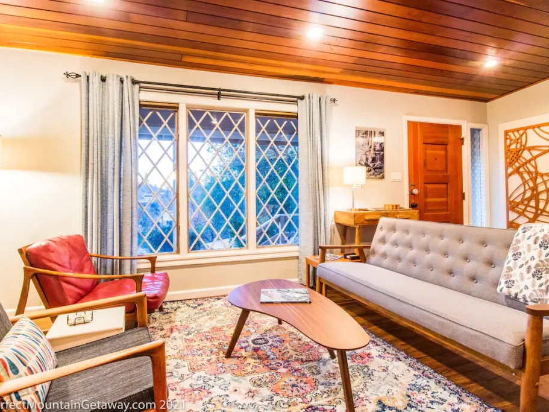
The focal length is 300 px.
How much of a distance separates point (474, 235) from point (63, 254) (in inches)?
110

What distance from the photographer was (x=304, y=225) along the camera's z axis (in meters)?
3.26

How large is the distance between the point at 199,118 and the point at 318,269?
2.00 meters

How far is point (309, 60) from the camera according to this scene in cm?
296

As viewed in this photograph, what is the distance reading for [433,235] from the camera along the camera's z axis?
220 cm

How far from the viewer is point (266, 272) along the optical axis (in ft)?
10.9

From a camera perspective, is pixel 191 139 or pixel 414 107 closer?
pixel 191 139

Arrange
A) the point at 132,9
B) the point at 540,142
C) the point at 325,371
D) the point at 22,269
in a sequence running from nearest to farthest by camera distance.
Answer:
1. the point at 325,371
2. the point at 132,9
3. the point at 22,269
4. the point at 540,142

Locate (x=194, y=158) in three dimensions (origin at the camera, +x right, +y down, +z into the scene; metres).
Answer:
(-0.84, -0.50, 3.21)

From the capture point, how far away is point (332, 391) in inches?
59.6

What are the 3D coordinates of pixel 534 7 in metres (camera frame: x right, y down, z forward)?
(1.84, -1.40, 2.07)

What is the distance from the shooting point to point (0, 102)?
8.65 ft

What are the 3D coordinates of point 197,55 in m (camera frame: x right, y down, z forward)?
(-0.72, -1.40, 2.83)

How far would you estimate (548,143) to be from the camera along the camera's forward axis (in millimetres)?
3400

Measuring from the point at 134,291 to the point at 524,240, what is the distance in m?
2.47

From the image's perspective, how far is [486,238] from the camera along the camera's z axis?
6.07ft

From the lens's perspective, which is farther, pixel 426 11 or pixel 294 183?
pixel 294 183

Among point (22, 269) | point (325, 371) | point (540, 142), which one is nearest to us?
point (325, 371)

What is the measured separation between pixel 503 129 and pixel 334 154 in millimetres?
2436

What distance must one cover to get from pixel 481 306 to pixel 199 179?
2642 mm

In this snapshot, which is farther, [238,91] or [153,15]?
[238,91]

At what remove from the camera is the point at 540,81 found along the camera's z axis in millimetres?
3496

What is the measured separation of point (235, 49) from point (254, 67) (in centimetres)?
39
